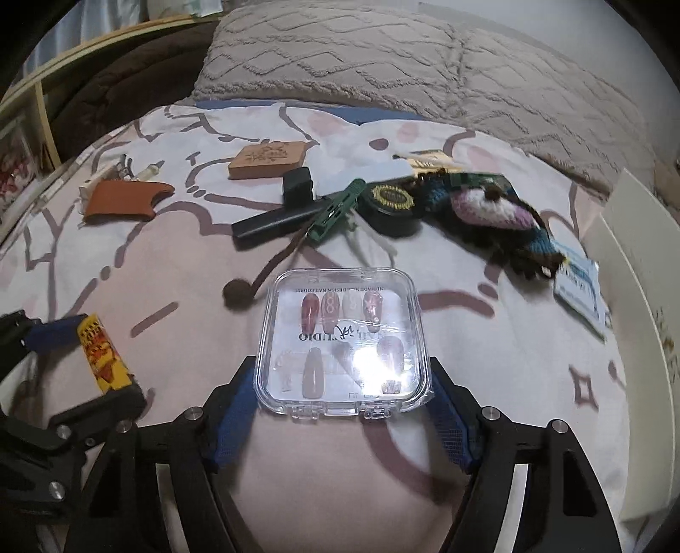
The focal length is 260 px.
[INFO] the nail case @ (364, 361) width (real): 7.6 cm
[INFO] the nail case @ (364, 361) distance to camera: 11.1 cm
